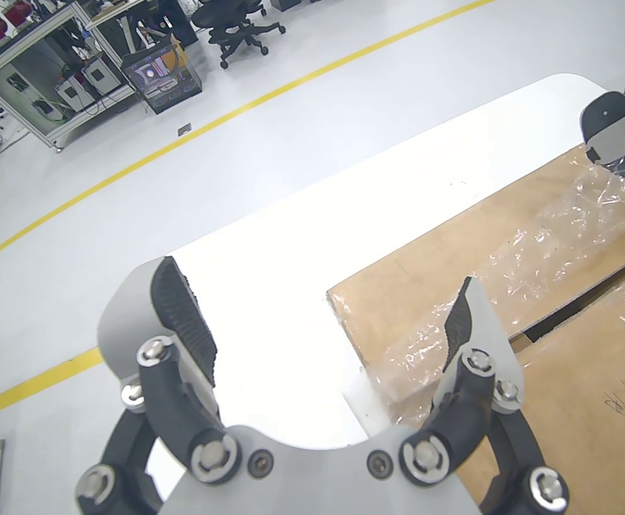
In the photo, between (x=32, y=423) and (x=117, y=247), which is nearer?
(x=32, y=423)

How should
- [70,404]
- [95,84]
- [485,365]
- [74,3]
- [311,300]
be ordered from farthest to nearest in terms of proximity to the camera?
[95,84]
[74,3]
[70,404]
[311,300]
[485,365]

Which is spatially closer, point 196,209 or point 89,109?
point 196,209

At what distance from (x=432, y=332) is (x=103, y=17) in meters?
3.163

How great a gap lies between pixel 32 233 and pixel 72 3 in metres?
1.848

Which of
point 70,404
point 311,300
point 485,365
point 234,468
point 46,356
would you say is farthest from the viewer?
point 46,356

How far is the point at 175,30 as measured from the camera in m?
3.167

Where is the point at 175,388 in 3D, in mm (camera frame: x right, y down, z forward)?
(-36, 35, 73)

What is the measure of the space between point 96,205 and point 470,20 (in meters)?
3.002

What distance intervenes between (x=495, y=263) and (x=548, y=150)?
0.390 meters

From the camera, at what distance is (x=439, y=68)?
1.704 meters

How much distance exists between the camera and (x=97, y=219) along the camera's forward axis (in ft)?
6.351

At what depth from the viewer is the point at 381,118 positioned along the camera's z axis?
63.44 inches

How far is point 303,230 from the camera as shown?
1.753ft

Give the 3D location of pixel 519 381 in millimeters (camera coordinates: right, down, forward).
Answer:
(62, 37, 78)

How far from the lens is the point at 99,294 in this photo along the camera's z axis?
5.086 ft

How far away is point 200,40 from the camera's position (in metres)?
3.230

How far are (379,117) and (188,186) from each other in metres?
1.248

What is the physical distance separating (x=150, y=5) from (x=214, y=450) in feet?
11.454

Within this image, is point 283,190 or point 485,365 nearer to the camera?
point 485,365

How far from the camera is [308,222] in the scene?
0.540m

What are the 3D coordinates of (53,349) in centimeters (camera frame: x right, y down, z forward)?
(-138.3, 48.6, 144.3)

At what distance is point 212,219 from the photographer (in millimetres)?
1582
